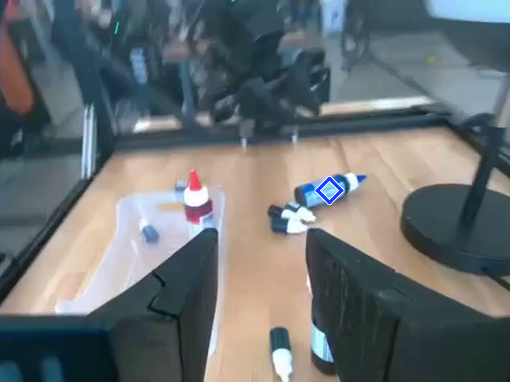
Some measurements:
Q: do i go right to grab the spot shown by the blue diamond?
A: Yes
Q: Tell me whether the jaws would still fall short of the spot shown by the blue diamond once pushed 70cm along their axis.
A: No
